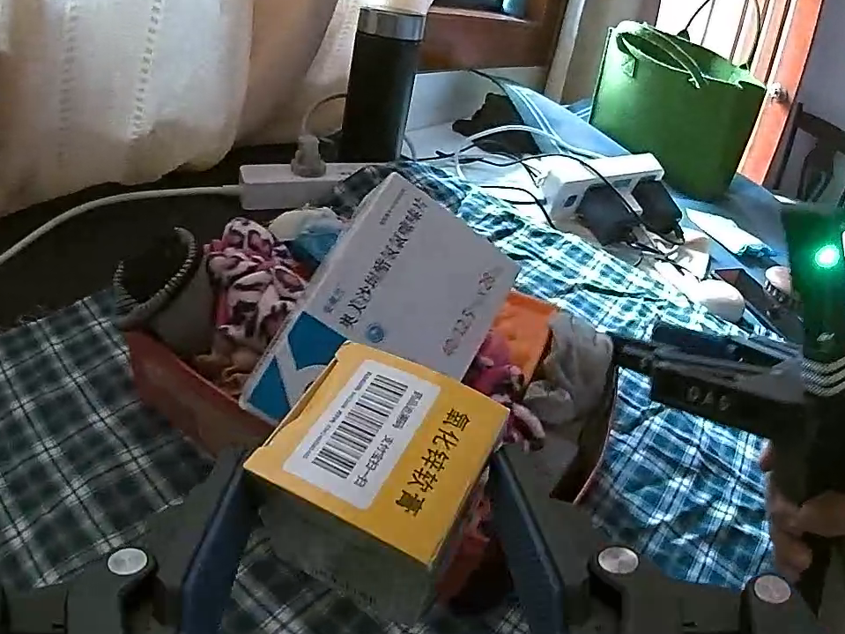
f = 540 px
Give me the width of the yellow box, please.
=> About 42 millimeters, judging by the image.
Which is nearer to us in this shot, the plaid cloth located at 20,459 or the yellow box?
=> the yellow box
